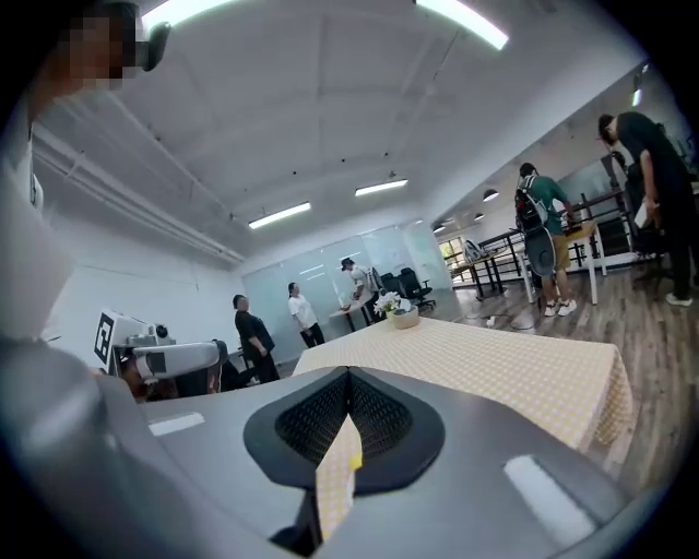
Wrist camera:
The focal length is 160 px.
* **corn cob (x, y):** Not visible.
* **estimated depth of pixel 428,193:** 3.99 m.
